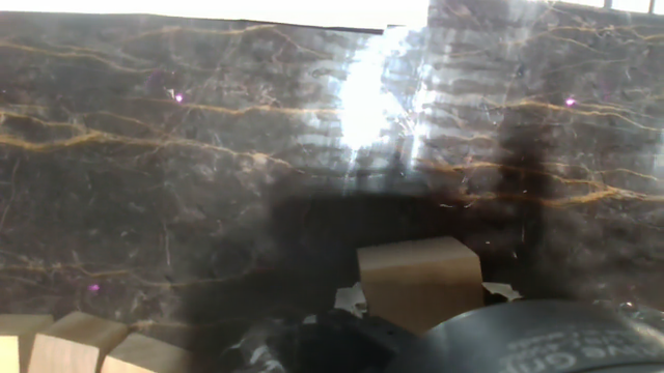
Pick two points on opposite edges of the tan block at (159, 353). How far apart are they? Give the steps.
Physical size ~ 3.7 cm
Endpoints: (110, 353), (188, 353)
Apparent size = 188 - 110 = 78 px
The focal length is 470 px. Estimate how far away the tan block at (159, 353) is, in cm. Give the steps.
Distance = focal length * physical size / apparent size = 470 * 3.7 / 78 = 22.3 cm
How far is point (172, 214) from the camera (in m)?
0.23
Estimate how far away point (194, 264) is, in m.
0.24
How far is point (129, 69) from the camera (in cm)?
22.9
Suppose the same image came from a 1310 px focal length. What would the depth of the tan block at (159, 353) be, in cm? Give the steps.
Distance = focal length * physical size / apparent size = 1310 * 3.7 / 78 = 62.1 cm
